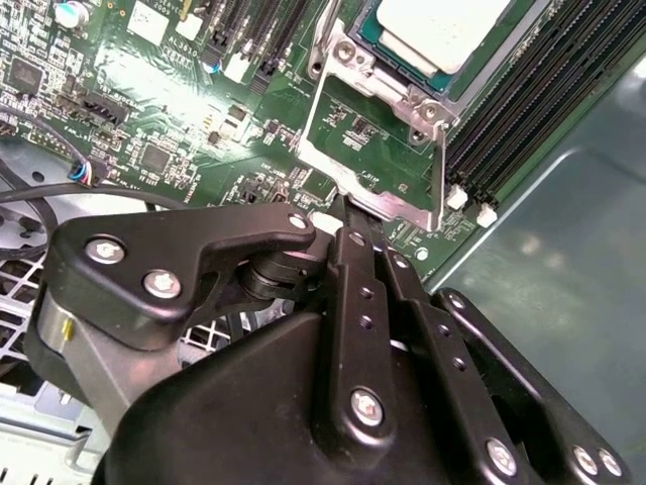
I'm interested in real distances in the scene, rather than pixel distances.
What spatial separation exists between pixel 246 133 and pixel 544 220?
144mm

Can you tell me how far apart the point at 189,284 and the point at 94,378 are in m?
0.02

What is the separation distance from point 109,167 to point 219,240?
130mm

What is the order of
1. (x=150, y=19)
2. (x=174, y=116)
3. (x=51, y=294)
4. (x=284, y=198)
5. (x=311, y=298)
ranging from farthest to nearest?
(x=284, y=198) > (x=174, y=116) > (x=150, y=19) > (x=311, y=298) > (x=51, y=294)

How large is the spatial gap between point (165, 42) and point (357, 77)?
8.0 cm

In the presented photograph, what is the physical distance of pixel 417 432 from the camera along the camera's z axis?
72 mm

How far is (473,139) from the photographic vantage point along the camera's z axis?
19.1 cm

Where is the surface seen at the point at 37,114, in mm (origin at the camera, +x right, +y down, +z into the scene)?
(-124, -55, 174)

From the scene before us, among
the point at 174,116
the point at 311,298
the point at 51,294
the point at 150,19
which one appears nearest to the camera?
the point at 51,294

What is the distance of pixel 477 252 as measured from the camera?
0.22m

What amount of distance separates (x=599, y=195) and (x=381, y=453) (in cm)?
16.1

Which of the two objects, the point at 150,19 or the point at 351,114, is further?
the point at 351,114

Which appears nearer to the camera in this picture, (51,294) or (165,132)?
(51,294)

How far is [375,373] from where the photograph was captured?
0.07 metres

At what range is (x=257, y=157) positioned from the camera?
0.627 ft

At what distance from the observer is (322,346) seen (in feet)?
0.26

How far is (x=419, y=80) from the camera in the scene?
6.73 inches

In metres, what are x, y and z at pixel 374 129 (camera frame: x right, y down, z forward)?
(0.025, -0.052, 0.187)

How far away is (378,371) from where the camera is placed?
0.234 feet

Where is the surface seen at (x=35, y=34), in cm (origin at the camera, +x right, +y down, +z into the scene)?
(-11.3, -8.1, 15.7)

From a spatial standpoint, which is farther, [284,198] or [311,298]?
[284,198]

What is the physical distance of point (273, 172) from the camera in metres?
0.20

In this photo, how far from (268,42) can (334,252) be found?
0.10m
